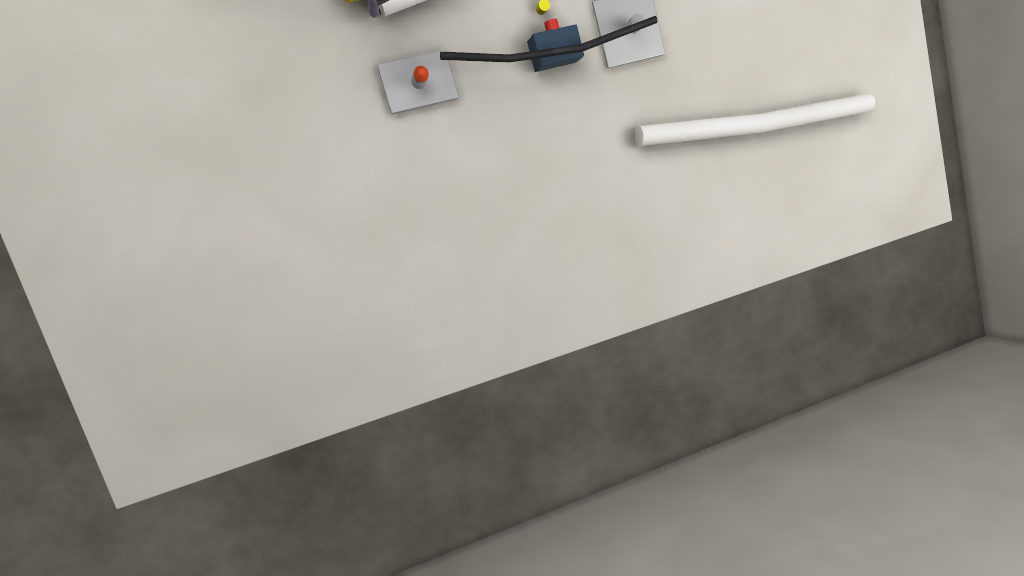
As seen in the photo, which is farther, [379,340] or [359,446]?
[359,446]

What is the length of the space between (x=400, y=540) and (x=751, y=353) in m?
1.416

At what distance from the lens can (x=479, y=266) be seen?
44.19 inches

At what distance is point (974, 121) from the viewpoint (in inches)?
86.01

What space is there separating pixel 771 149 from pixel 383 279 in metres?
0.880

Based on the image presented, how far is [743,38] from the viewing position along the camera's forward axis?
121.1 cm

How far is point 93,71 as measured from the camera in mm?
938

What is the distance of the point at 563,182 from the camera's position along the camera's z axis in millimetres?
1147

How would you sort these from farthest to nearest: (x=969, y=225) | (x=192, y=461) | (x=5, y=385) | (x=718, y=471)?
(x=969, y=225) > (x=718, y=471) > (x=5, y=385) > (x=192, y=461)

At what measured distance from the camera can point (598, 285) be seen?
1186 millimetres

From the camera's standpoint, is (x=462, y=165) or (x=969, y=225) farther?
(x=969, y=225)

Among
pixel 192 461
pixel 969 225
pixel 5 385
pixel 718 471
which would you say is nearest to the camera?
pixel 192 461

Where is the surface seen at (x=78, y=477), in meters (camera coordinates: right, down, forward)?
(-1.244, 0.544, 1.636)

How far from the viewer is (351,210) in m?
1.055

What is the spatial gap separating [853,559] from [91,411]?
170.6 cm

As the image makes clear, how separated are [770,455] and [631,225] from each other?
1232 millimetres

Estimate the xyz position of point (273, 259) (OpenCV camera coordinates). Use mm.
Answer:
(-431, -52, 1031)

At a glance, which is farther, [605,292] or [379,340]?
[605,292]

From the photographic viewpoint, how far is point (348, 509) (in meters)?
1.829

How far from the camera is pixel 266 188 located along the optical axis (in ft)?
3.337

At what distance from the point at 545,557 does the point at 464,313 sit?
3.368 feet

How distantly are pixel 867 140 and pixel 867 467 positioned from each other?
3.415 ft

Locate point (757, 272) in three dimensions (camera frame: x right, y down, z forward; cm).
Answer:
(54.9, -3.5, 127.4)
